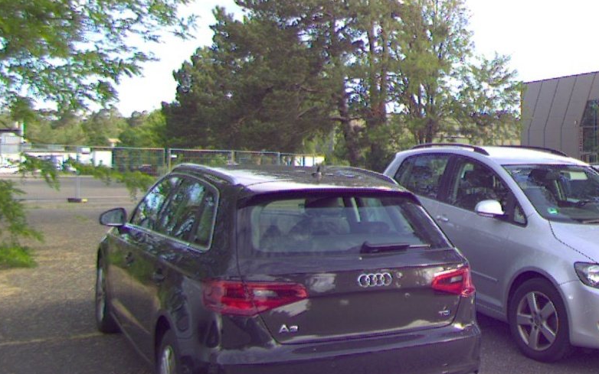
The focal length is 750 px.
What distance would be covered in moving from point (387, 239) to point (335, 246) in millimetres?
278

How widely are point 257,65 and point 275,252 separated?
43184 millimetres

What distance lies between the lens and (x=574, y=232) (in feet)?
18.0

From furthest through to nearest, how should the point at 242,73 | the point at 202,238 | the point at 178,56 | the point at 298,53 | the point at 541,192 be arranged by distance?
the point at 178,56 → the point at 242,73 → the point at 298,53 → the point at 541,192 → the point at 202,238

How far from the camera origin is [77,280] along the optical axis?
854cm

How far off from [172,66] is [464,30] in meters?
40.2

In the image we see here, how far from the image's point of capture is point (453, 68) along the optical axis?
1738 inches

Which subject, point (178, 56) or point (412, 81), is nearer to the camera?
point (412, 81)

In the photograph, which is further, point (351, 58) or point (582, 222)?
point (351, 58)

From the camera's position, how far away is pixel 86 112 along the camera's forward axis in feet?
37.7

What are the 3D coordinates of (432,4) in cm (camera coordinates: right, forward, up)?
(844, 4762, 1134)

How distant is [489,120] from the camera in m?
47.5

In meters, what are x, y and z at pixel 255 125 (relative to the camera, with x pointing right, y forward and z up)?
(-2.47, 47.30, 3.59)

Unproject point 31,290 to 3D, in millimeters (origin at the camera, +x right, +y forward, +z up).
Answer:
(-2497, 8093, -941)

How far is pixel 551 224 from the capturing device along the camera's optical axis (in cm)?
563

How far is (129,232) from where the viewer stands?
19.4ft

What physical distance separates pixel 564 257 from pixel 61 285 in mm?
5063

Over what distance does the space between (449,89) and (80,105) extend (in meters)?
32.8

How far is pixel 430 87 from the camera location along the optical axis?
151 ft

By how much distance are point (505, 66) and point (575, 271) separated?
132 ft

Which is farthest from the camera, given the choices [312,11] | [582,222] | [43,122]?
[312,11]

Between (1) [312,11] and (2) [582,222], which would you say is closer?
(2) [582,222]

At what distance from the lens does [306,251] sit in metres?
3.85
